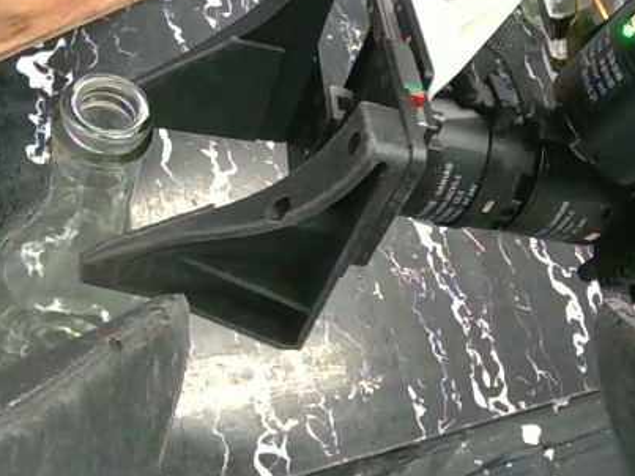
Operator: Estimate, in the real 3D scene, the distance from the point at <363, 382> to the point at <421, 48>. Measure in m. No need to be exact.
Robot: 0.38 m
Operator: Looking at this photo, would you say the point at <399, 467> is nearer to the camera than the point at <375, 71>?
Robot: No
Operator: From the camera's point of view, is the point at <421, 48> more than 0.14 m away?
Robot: Yes
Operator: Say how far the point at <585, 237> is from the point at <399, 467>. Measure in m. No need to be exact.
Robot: 0.32 m
